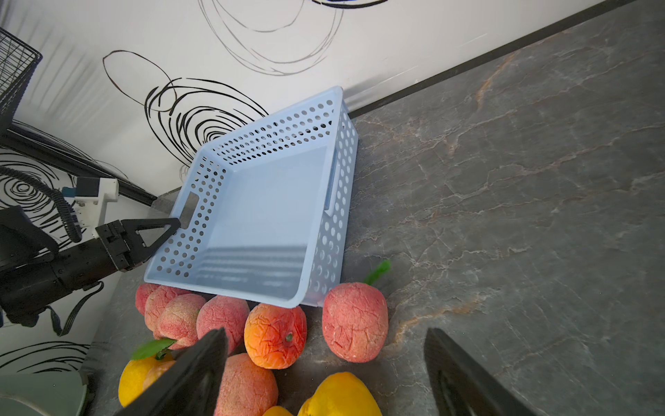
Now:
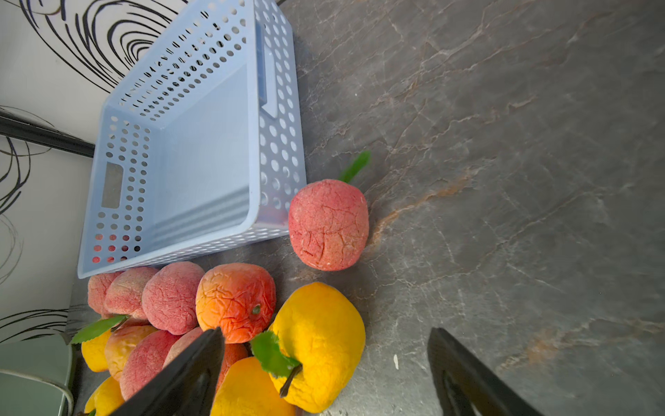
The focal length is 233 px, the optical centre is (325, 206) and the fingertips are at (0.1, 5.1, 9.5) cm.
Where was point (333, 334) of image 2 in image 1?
out of view
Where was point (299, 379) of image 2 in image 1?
out of view
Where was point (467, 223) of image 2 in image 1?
[477, 342]
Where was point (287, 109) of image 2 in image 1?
[340, 206]
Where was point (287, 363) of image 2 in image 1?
out of view
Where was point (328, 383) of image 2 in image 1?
out of view
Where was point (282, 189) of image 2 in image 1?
[322, 274]
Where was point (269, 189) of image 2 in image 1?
[314, 274]
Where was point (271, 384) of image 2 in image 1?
out of view
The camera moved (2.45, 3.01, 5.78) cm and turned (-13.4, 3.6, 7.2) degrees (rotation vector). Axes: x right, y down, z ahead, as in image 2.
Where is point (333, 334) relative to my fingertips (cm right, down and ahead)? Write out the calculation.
Match in image 1: out of view, so can't triangulate
Depth by eye ≈ 14.3 cm
Right of the camera ≈ 0.5 cm
Down from the camera ≈ 7.3 cm
Offset = (right, down, depth) - fingertips = (0.5, 7.3, 14.3) - (0.1, 5.1, 9.5) = (0.4, 2.2, 4.8) cm
Is that point where the fingertips would close? no
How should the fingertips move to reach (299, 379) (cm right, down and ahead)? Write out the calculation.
Match in image 1: out of view, so can't triangulate
Depth by eye ≈ 14.3 cm
Right of the camera ≈ -1.6 cm
Down from the camera ≈ 9.9 cm
Offset = (right, down, depth) - fingertips = (-1.6, 9.9, 14.3) - (0.1, 5.1, 9.5) = (-1.7, 4.8, 4.8) cm
Is that point where the fingertips would close? no
